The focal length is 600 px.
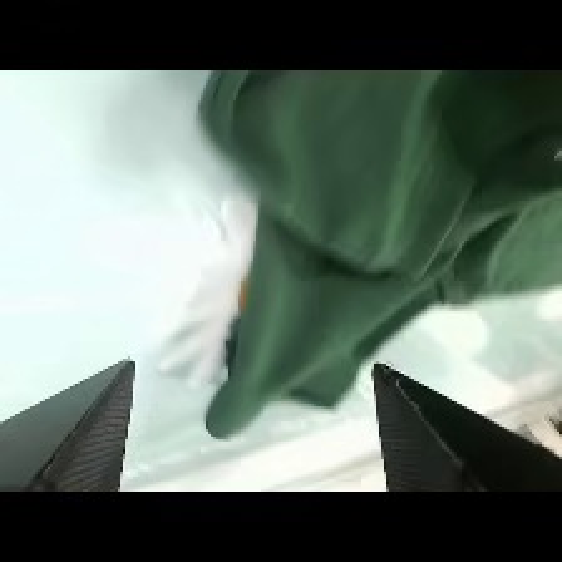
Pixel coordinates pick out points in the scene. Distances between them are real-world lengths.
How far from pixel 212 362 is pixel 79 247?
0.328 ft

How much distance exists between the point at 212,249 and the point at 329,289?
0.239ft

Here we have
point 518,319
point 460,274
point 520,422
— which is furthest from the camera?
point 520,422

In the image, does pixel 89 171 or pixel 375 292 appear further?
pixel 375 292

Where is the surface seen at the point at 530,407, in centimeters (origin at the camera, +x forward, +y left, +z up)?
(62.6, -27.9, -12.2)

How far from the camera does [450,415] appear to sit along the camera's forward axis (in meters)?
0.095

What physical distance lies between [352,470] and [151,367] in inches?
10.61

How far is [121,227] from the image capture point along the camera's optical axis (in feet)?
0.657

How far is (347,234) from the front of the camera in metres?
0.248

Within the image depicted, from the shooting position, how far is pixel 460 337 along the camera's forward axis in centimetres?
42.1

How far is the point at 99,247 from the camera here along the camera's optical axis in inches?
7.84

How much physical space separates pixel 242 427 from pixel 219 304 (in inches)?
3.65

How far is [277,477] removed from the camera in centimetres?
39.7

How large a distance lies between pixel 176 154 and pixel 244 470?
0.225 m

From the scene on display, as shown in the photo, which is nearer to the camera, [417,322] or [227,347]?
[227,347]

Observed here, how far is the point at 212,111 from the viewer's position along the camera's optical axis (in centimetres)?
18.6

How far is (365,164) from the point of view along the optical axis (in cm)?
23.3

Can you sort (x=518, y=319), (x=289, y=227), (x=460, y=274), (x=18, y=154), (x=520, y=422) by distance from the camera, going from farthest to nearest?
1. (x=520, y=422)
2. (x=518, y=319)
3. (x=460, y=274)
4. (x=289, y=227)
5. (x=18, y=154)

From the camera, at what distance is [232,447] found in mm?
335

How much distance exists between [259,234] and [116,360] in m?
0.075

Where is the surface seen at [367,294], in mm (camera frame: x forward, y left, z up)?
(293, -51, -2)

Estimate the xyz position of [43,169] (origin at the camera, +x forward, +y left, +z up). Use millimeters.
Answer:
(174, 63, 35)
